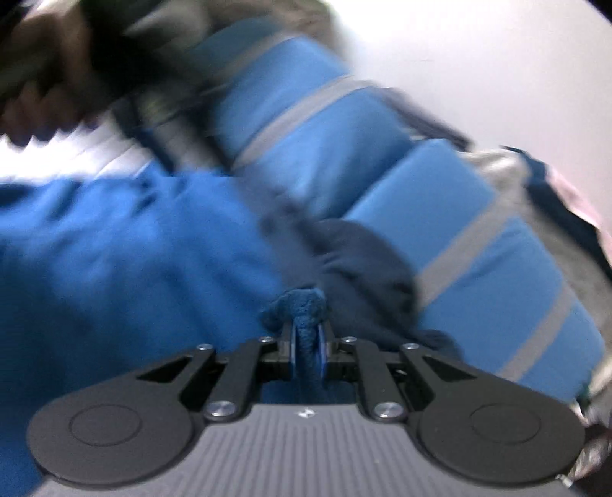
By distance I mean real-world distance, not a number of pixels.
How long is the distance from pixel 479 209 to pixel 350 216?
225mm

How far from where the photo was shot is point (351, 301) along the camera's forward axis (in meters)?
0.376

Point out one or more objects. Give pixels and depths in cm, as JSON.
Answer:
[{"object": "navy garment", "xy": [360, 260], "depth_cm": 40.1}, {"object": "pale wall", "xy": [478, 69], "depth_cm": 57.3}]

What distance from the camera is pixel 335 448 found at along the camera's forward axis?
0.150ft

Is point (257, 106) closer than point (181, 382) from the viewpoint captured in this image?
No

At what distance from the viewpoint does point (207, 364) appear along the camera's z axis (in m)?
0.079

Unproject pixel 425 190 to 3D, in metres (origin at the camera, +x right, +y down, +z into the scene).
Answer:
(0.197, -0.115, 0.431)

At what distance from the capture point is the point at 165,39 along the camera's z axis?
16.94 inches

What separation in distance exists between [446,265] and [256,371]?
40.3cm

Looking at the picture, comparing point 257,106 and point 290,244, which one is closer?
point 290,244

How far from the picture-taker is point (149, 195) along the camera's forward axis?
0.296m

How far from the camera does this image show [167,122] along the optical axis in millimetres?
504

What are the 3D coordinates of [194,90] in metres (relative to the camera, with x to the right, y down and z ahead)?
(-0.247, -0.379, 0.514)

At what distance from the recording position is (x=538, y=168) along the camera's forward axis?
0.422 meters

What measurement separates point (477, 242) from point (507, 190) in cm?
20.0

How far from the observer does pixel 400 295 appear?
37.7 centimetres

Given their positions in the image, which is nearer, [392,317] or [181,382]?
[181,382]

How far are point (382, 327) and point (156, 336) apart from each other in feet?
0.904
